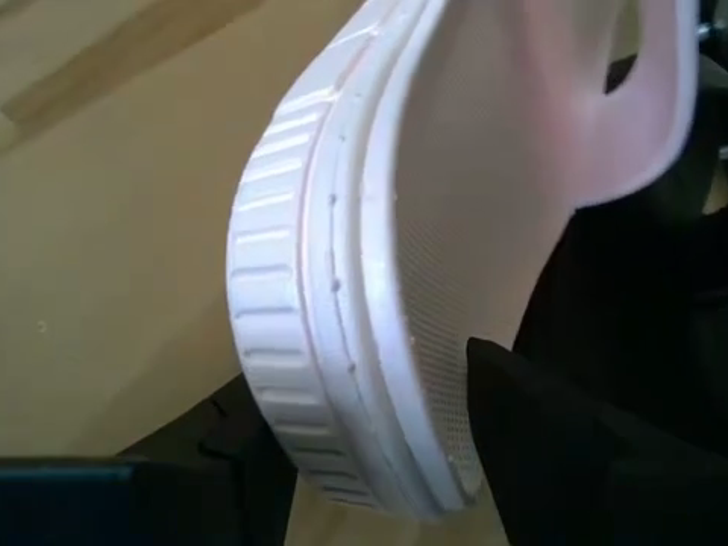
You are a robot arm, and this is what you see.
(1) How far is the surface at (x=96, y=144) from where the picture was taken in mm? Roughly is fine.
Solution: approximately 87 millimeters
(2) Say the depth of the held slide seen at (x=363, y=273). Measure in mm. Roughly is fine.
Solution: approximately 76 millimeters
(3) What distance is the surface at (x=128, y=433) from the camera at in mm? Roughly is fine.
Solution: approximately 86 millimeters
(4) depth of the surface at (x=246, y=387)
Measure in mm. Roughly is fine.
Solution: approximately 77 millimeters
(5) The held slide seen at (x=363, y=273) is how far from the surface at (x=645, y=440) in mm? Roughly is fine.
Solution: approximately 44 millimeters
(6) Distance from camera to the surface at (x=241, y=249): does it exceed 150 millimeters? Write 1 for yes and 0 for no.
Solution: 0
(7) What distance separates the surface at (x=345, y=243) from the surface at (x=241, y=249) in mm? Roughly is fine.
Solution: approximately 17 millimeters
(8) Estimate the camera's range to the surface at (x=116, y=326). Measure in mm. Roughly is fine.
Solution: approximately 86 millimeters
